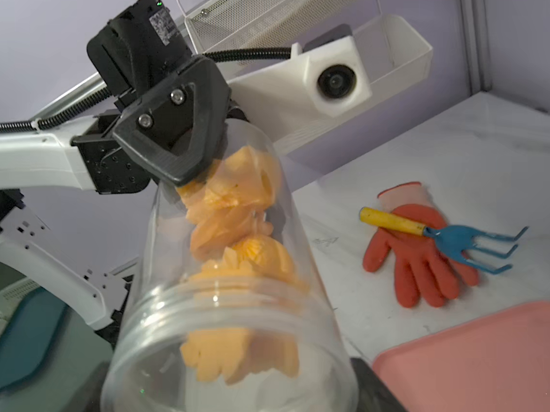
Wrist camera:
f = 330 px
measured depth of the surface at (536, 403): 14.0 inches
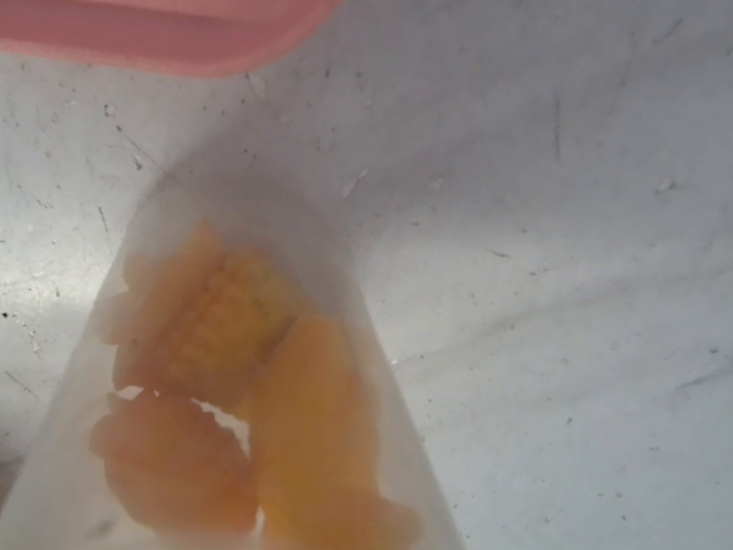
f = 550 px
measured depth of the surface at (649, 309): 6.8 inches
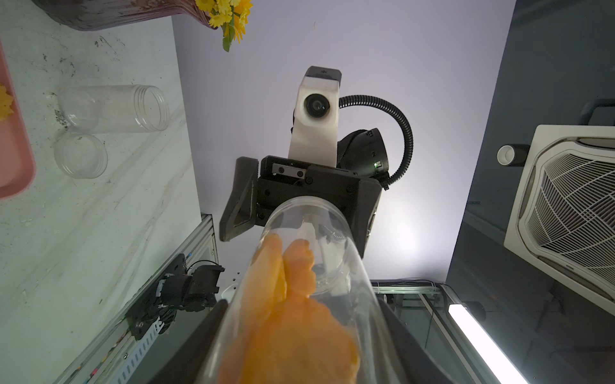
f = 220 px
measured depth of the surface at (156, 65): 20.1 inches
